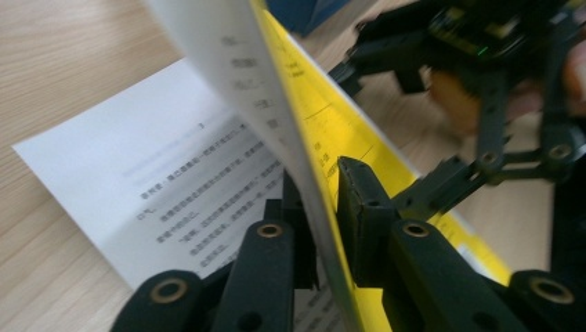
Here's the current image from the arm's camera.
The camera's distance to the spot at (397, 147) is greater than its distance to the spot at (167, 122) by 47 millimeters.
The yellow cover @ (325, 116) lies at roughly 171 millimeters from the camera.
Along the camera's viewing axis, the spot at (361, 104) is 235 millimeters out.
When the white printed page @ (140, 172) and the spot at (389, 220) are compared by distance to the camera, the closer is the spot at (389, 220).
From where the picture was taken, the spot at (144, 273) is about 133 millimeters away.
